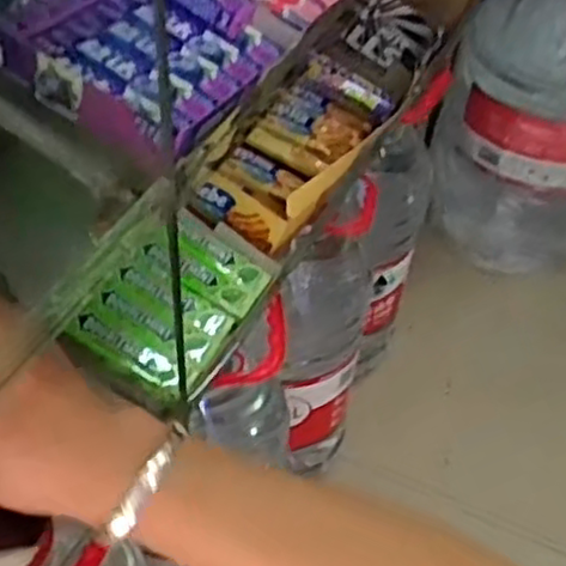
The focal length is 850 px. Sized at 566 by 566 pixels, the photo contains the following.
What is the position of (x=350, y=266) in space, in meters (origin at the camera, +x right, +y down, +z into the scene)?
(0.055, -0.012, 0.705)

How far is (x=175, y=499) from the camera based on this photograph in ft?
1.046

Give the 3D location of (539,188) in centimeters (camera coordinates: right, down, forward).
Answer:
(30.2, -10.8, 103.1)

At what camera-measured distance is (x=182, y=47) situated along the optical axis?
0.371 metres

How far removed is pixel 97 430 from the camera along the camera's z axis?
13.54 inches

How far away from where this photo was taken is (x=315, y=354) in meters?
0.714

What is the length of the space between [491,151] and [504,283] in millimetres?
179

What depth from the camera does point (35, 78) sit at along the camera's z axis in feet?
1.044

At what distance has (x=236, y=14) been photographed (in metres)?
0.384

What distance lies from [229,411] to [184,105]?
275 mm

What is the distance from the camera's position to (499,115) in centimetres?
98.9

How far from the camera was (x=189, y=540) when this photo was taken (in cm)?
31.6

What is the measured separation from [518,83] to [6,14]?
2.358ft

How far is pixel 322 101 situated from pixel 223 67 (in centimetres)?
25.1

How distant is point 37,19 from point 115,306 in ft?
0.516

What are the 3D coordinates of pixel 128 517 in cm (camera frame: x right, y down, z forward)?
(-6.1, 9.3, 32.6)

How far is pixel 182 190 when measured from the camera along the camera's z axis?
0.329 metres
